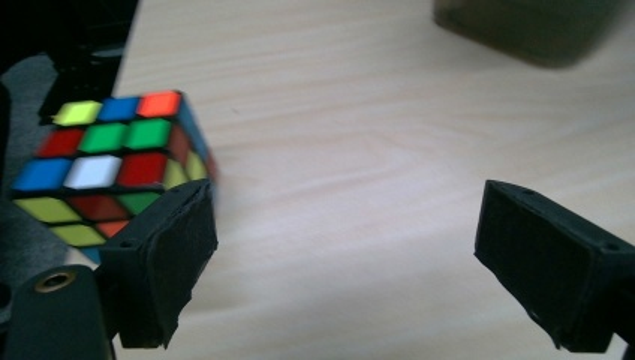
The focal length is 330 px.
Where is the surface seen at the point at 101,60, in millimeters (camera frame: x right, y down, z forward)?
(-929, -513, 1384)

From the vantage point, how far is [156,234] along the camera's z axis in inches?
2.66

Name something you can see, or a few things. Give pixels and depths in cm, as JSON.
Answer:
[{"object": "puzzle cube", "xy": [113, 170], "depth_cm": 12.3}]

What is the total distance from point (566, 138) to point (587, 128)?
1.9 centimetres

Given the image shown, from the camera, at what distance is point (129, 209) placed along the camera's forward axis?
12.6 cm

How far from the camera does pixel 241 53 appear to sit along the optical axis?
0.27m

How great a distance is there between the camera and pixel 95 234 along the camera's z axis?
0.454 feet

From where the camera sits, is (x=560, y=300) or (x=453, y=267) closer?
(x=560, y=300)

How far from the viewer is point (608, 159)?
184 mm

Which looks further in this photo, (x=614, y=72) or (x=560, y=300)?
(x=614, y=72)

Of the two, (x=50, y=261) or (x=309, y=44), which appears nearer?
(x=309, y=44)

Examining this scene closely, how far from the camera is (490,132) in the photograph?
20.1 centimetres

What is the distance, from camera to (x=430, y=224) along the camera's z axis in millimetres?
165

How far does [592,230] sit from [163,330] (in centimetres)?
9.2

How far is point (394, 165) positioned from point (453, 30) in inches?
6.49

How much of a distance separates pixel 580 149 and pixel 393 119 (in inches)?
4.32

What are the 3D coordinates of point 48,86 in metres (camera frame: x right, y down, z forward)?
(-1.133, -0.396, 1.358)

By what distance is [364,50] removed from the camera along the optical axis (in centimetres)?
26.6
